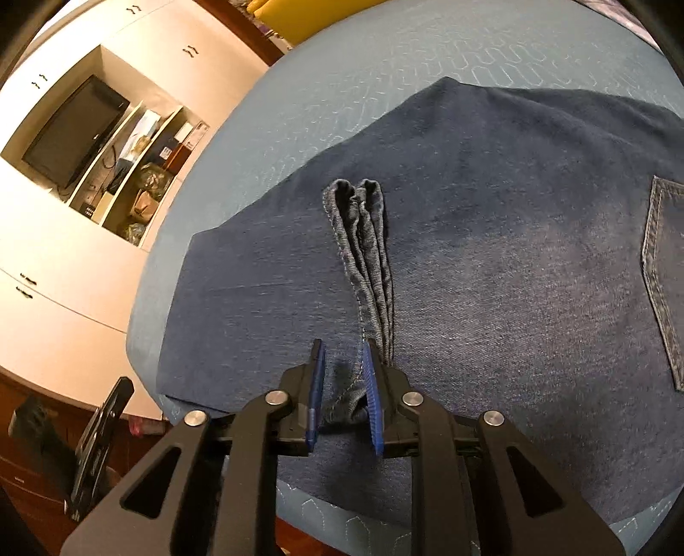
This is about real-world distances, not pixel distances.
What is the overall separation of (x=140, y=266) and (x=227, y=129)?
105.6 centimetres

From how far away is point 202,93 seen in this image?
1.502 metres

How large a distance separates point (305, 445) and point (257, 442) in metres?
0.015

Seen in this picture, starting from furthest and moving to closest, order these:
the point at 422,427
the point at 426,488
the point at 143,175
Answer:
the point at 143,175 → the point at 422,427 → the point at 426,488

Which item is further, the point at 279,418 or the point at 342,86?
the point at 342,86

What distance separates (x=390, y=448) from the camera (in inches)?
2.70

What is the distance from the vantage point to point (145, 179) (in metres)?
1.343

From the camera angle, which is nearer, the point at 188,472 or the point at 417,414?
the point at 188,472

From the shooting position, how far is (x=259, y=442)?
2.45 inches

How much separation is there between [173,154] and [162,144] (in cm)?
13.2

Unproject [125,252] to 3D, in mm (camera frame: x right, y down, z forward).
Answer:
(-1316, -217, 1206)

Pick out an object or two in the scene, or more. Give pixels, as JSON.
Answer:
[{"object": "stitched back pocket", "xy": [663, 278]}]

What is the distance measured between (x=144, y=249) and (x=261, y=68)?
205.0 cm

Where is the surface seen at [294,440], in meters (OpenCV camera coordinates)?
(-0.014, 0.046, 0.069)

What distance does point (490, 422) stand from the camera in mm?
67

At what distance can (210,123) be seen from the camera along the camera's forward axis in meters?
1.633

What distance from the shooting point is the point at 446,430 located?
66mm

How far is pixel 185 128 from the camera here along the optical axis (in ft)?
4.950
